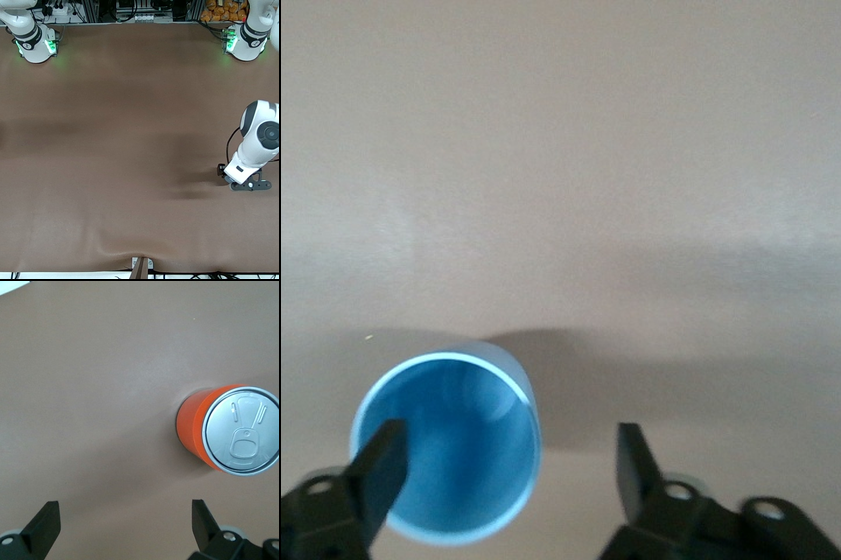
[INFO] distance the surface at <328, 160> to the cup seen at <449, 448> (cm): 19
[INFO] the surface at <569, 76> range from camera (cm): 27
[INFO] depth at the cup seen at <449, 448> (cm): 25
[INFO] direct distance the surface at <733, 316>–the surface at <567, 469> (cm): 14
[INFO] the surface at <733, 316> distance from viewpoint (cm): 28
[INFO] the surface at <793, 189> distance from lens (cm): 28
